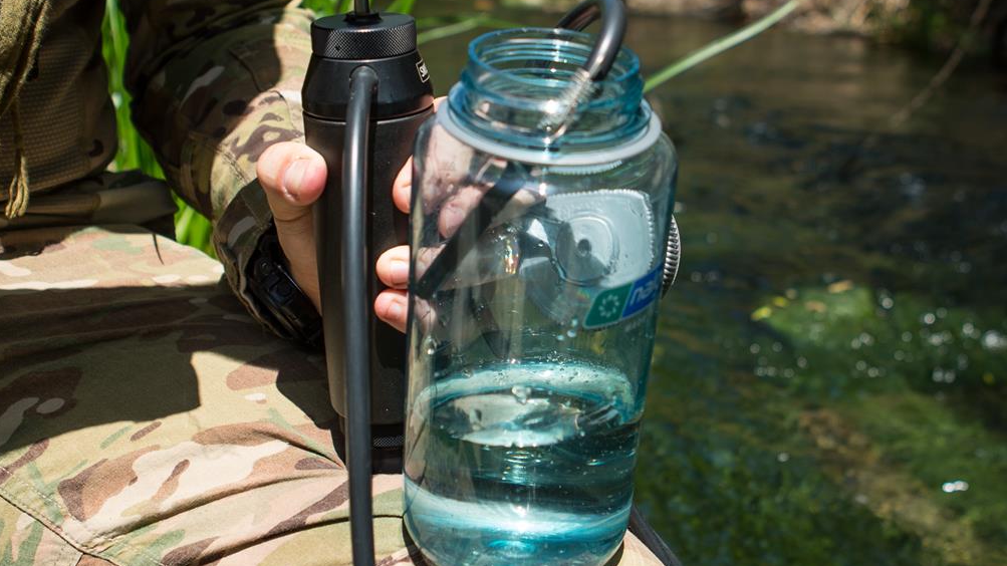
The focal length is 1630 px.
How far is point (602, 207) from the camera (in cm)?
56.8
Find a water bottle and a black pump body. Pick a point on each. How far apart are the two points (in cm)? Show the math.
Water bottle: at (529, 309), depth ≈ 61.0 cm
Black pump body: at (385, 162), depth ≈ 60.0 cm
Gap across the image ≈ 7.6 cm
Depth gap = 61.0 - 60.0 = 1.0 cm
Distance = √(gap across the image² + depth gap²) = √(7.6² + 1.0²) = 7.7 cm
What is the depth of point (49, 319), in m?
0.715
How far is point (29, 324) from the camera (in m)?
0.711
